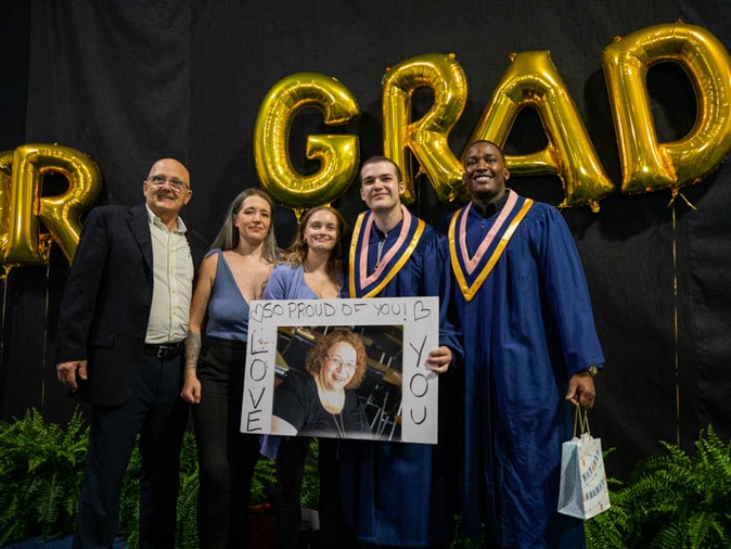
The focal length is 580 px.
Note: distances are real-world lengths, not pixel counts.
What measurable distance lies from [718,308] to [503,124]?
1.48 meters

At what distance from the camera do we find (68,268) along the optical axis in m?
3.89

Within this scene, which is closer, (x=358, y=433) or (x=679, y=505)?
(x=358, y=433)

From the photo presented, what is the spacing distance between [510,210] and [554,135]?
39.3 inches

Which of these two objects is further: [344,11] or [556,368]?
[344,11]

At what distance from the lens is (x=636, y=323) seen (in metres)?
3.11

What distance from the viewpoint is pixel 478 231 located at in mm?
2285

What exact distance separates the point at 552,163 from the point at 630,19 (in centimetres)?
98

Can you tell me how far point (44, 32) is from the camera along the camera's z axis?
4023 millimetres

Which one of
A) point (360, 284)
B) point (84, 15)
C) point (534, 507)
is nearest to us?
point (534, 507)

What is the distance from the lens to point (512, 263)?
7.19 feet

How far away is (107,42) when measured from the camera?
3.93 m

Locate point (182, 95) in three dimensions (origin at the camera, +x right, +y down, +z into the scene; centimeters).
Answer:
(-120, -117, 381)

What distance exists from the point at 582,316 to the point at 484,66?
1.89 metres

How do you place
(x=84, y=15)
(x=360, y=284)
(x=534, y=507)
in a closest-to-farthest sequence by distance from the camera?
(x=534, y=507) → (x=360, y=284) → (x=84, y=15)

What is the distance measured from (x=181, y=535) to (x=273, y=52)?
2.84 metres

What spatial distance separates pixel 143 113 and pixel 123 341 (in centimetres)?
210

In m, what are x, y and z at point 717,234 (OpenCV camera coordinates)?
(1.86, -0.21, 3.07)

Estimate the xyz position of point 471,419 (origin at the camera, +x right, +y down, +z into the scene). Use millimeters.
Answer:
(392, 536, 2143)

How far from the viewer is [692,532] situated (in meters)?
2.34

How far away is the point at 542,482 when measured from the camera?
6.66 feet

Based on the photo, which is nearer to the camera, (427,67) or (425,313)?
(425,313)

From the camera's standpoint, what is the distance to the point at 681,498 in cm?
256
